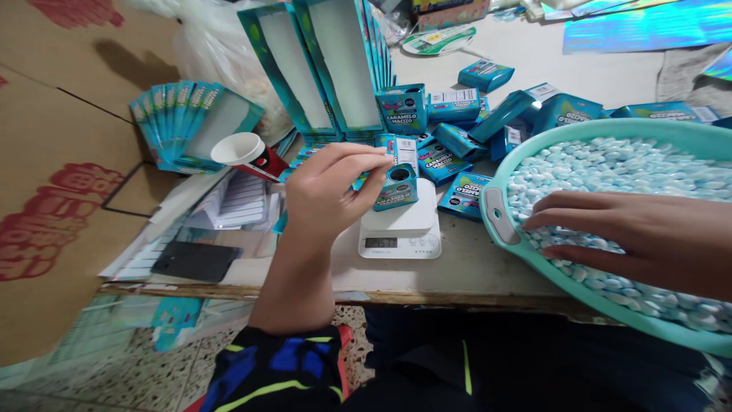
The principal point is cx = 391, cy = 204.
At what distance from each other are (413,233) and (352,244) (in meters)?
0.11

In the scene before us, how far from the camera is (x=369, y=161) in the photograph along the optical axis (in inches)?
5.48

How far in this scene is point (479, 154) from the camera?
1.108ft

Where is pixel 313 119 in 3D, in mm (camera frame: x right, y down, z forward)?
(-173, -250, 406)

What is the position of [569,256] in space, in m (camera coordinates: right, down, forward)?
(0.149, 0.057, 0.152)

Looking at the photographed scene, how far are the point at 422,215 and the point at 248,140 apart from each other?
33.9 centimetres

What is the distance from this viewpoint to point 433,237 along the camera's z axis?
0.29 meters

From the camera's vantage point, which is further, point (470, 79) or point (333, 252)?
point (470, 79)

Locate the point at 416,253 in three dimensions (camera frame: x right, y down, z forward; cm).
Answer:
(4.0, 10.1, 28.0)

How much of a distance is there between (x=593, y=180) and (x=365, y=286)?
1.175 ft

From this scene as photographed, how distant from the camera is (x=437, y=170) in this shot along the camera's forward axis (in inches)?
12.93

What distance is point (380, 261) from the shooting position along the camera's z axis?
0.30 meters

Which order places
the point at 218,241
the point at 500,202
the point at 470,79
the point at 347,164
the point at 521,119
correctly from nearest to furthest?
the point at 347,164 < the point at 500,202 < the point at 521,119 < the point at 218,241 < the point at 470,79

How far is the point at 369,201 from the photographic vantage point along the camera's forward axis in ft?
0.56

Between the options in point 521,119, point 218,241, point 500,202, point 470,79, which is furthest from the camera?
point 470,79

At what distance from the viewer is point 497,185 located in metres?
0.22

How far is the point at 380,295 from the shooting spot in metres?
0.27

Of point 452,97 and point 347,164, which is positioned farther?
point 452,97

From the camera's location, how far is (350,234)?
1.073ft

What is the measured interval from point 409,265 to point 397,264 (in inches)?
0.74

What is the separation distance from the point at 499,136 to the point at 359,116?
0.27 metres

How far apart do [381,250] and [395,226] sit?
0.06 m

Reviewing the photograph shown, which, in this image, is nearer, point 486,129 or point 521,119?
point 486,129
